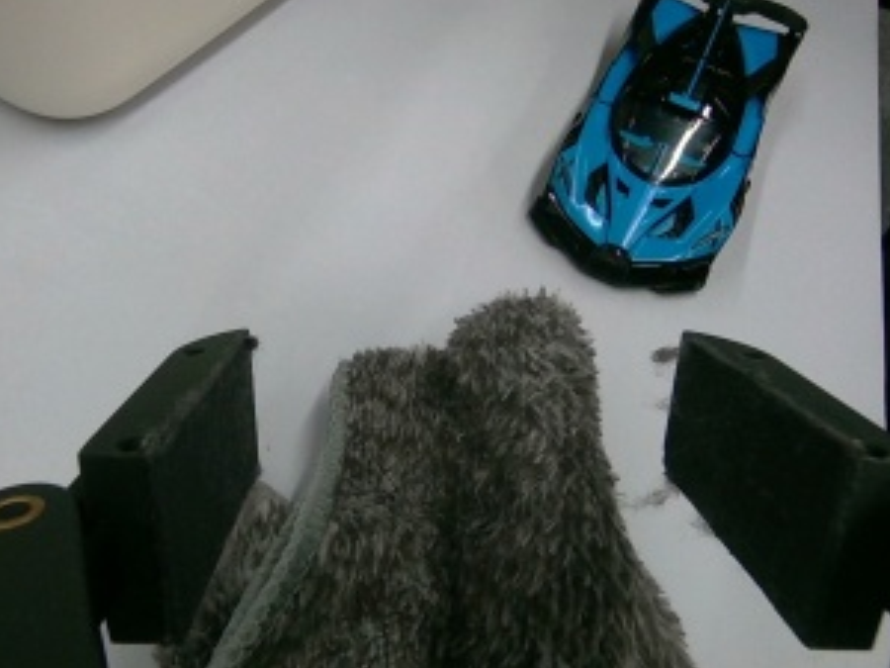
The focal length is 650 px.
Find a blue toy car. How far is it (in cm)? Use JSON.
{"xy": [639, 203], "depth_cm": 22.5}
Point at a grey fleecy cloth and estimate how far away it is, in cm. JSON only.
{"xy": [446, 571], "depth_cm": 14.5}
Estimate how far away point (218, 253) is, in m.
0.23
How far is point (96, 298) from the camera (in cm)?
21.5
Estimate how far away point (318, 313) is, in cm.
21.8
